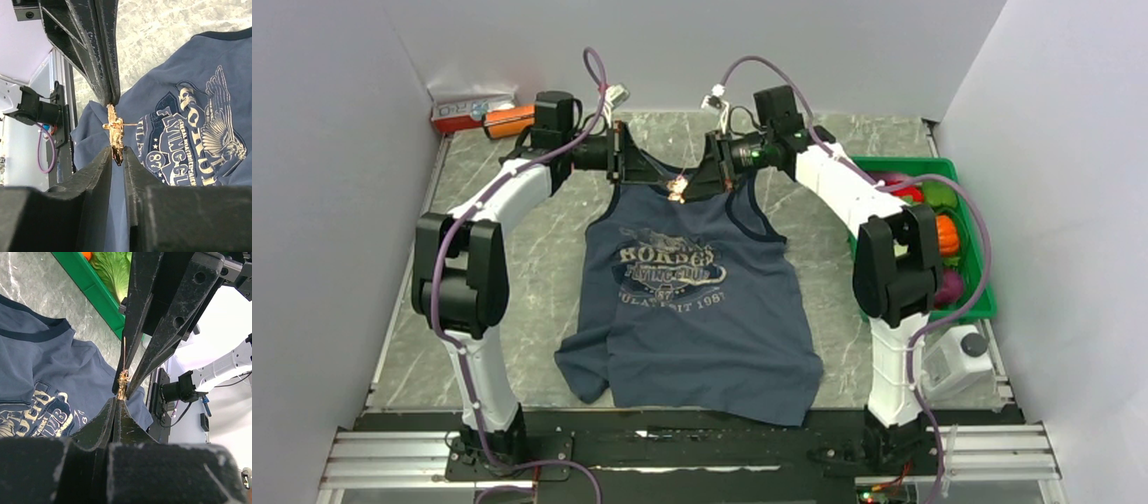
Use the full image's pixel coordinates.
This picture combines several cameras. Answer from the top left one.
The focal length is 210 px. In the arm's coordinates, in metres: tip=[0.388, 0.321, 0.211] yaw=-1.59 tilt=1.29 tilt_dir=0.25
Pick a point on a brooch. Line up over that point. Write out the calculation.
Brooch: pixel (116, 133)
Spot straight below the gripper: (211, 169)
Gap right in the picture ≈ 0.014 m (measured in the arm's xy plane; from this camera angle, the point appears left of the landing spot)
Gap up in the picture ≈ 0.007 m
Picture right, in the arm's axes = (cos(yaw), sin(yaw)) = (cos(-1.59), sin(-1.59)) = (-0.019, -1.000)
Picture up, in the arm's axes = (-sin(yaw), cos(yaw)) = (1.000, -0.019)
Move = gap right × picture right + gap up × picture up = 0.014 × (-0.019, -1.000) + 0.007 × (1.000, -0.019) = (0.007, -0.014) m
Target = tip + move = (0.388, 0.321) + (0.007, -0.014) = (0.395, 0.307) m
Length of the move = √(0.007² + (-0.014)²) = 0.016 m
Lined up already (within 0.02 m)? 0.016 < 0.02, so yes
